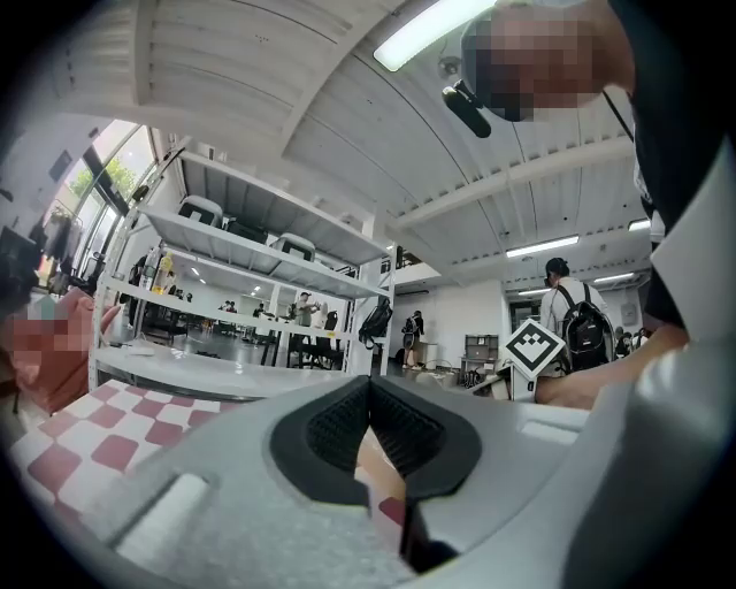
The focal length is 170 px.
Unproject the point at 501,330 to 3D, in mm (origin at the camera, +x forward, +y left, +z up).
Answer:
(3880, -3594, -1028)

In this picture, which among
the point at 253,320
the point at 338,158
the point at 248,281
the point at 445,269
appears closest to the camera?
the point at 253,320

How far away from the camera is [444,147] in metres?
1.475

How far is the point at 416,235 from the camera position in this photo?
122.88 inches

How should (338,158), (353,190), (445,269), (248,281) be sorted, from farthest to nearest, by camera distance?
(248,281) → (445,269) → (353,190) → (338,158)

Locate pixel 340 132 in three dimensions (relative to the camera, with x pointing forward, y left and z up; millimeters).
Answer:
(1469, 281, 1725)

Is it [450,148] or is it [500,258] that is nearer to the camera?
[450,148]

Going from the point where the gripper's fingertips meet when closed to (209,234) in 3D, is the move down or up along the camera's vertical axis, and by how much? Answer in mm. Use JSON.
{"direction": "up", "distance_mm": 378}

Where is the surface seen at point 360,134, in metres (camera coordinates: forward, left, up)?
(1.474, 0.069, 1.700)

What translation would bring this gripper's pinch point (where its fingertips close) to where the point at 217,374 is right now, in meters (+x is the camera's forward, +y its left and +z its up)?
(0.726, 0.953, -0.469)

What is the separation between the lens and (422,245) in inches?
125.48

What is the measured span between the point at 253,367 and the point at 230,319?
0.709 meters

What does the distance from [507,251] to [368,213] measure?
2385 millimetres

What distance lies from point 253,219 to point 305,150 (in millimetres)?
1133

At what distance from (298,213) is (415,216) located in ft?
6.081

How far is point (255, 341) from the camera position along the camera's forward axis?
4790 millimetres

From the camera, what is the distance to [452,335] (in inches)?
186.20

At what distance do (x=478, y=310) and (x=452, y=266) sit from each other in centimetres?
164.3

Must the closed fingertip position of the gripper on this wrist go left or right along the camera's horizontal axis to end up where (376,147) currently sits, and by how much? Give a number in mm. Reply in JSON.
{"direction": "right", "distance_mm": 101}

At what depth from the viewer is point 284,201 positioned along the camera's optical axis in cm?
111.6

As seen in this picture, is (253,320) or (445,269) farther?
(445,269)

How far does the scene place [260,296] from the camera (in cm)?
645.0

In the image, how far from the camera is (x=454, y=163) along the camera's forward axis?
164.0 centimetres

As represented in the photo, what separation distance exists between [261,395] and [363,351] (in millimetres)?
1251

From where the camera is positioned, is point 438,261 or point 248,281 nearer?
point 438,261

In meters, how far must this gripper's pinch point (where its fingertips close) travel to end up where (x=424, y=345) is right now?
5.141

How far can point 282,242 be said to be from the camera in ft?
3.863
